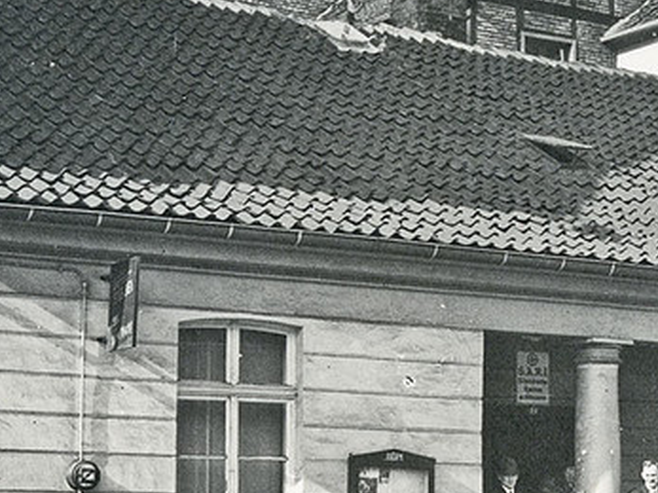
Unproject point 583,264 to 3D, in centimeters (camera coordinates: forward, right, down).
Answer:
(1718, 259, 18)

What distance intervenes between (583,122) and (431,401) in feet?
18.1

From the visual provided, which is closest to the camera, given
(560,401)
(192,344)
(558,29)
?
(192,344)

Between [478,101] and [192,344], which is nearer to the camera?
[192,344]

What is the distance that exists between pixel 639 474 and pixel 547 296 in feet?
13.3

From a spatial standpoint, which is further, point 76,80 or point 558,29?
point 558,29

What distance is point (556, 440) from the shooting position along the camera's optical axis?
758 inches

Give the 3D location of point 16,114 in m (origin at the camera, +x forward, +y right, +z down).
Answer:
(15.78, -2.84, -1.20)

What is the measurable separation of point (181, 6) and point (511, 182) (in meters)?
4.33

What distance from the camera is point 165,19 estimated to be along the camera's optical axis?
1889 cm

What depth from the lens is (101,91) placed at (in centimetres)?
1686

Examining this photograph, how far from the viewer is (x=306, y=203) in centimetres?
1609

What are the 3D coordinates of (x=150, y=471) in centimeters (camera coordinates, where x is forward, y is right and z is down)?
(1509, -156, 198)

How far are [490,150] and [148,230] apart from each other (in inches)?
199

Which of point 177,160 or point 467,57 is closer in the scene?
point 177,160

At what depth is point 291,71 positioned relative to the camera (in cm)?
1889

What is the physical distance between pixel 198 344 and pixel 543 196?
449 cm

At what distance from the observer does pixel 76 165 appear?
50.1 ft

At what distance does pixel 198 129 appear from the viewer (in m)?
16.8

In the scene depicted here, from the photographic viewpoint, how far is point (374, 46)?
2031 centimetres

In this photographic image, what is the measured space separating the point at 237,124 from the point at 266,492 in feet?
12.4

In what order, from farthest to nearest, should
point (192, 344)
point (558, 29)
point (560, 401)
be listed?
point (558, 29)
point (560, 401)
point (192, 344)

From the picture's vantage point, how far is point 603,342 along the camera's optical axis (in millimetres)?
17520
